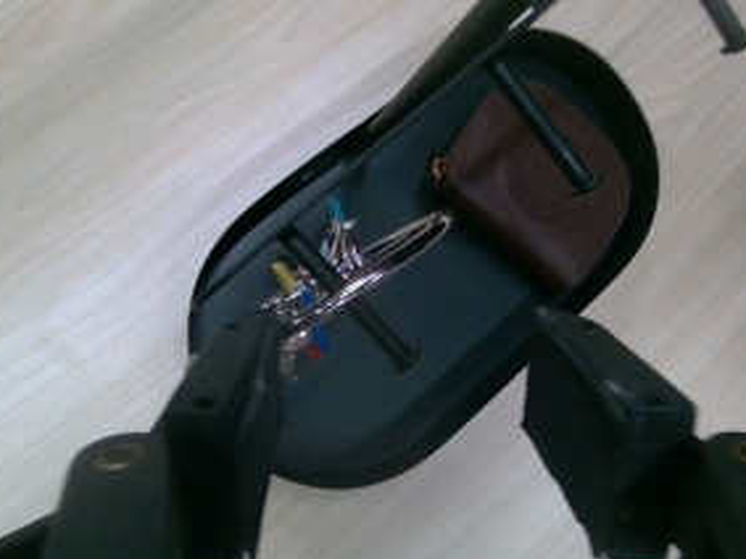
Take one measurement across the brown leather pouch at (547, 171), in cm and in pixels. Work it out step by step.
True size ≈ 8.9 cm
Edge pixels: (490, 240), (590, 121)
Apparent size = √((590 - 490)² + (240 - 121)²) = 155 px
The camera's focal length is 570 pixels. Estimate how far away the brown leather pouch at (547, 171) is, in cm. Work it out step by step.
Distance = focal length · true size / apparent size = 570 · 8.9 / 155 = 32.7 cm
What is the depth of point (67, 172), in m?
0.28
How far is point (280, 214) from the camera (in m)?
0.30
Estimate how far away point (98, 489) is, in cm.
6.2
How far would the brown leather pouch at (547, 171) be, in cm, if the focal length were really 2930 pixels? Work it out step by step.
Distance = focal length · true size / apparent size = 2930 · 8.9 / 155 = 168.2 cm
